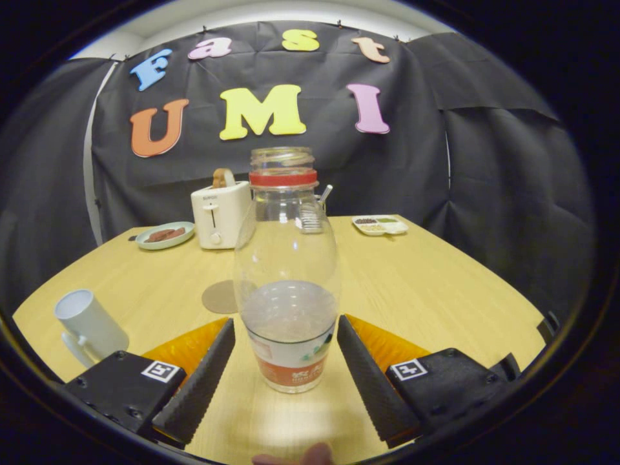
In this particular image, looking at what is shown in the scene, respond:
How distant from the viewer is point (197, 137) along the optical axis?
2.342 ft

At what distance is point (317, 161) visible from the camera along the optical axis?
78.7 cm

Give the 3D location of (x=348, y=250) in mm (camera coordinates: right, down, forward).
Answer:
(89, 46, 479)

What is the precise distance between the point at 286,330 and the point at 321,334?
0.025 meters

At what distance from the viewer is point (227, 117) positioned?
0.707 meters

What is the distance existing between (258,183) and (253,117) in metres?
0.817

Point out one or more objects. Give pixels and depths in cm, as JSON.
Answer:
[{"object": "bottle", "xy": [287, 283], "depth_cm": 10.8}, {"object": "table", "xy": [433, 290], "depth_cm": 32.0}]

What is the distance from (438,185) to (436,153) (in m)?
0.177

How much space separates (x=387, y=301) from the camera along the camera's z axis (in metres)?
0.306

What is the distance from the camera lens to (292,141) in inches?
29.84

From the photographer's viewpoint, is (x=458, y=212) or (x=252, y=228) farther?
(x=458, y=212)

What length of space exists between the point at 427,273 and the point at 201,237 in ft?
1.714

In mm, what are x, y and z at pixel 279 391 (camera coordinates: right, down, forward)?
(-25, 186, 156)

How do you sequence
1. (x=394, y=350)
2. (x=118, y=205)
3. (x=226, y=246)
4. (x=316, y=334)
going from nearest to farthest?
(x=394, y=350) < (x=316, y=334) < (x=226, y=246) < (x=118, y=205)

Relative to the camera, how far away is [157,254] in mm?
465

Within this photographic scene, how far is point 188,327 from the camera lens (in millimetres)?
244

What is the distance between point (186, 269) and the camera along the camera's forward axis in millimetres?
399

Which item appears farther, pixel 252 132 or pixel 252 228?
pixel 252 132
